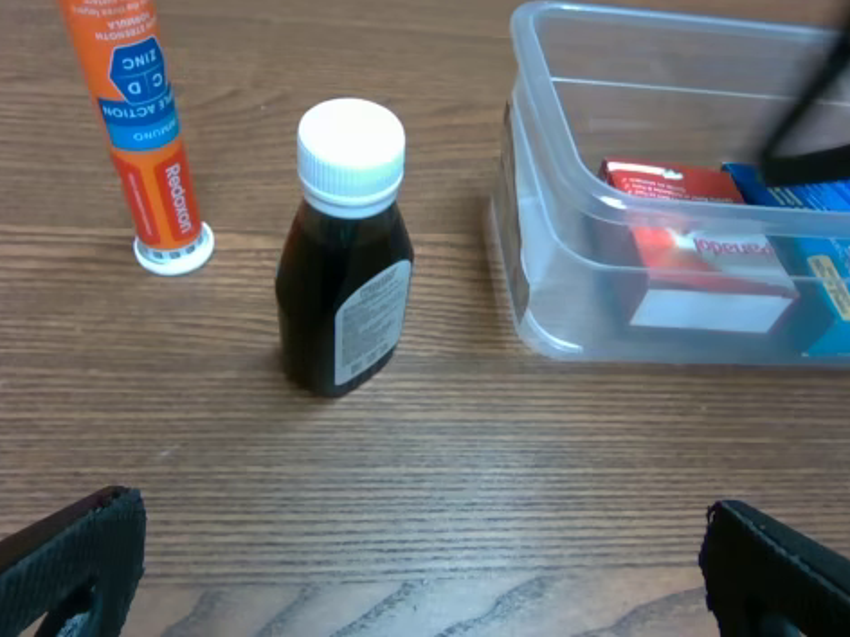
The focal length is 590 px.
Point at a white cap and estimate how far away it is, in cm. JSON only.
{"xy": [350, 130], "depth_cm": 15.7}
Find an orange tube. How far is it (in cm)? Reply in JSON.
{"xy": [150, 166], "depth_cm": 21.6}
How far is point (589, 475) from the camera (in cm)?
22.5
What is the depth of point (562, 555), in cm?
20.5
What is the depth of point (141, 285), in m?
0.253
